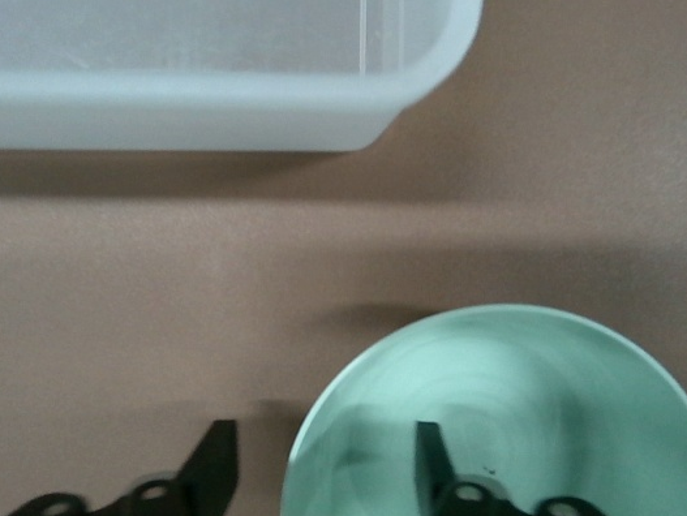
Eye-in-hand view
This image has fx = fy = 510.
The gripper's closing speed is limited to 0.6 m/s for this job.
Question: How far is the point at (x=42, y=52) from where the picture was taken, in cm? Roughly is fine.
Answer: 17cm

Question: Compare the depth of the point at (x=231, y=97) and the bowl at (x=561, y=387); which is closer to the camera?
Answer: The point at (x=231, y=97)

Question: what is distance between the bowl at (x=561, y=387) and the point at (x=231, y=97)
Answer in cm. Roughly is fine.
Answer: 15cm

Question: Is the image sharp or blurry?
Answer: Blurry

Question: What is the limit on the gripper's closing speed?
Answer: The gripper's closing speed is limited to 0.6 m/s.

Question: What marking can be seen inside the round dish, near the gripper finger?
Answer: Small dark specks

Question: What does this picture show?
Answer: A pale green bowl and a translucent white plastic container sit on a brown surface, with two black gripper fingers at the bottom edge.

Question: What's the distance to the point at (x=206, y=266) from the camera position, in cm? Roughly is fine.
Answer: 17cm

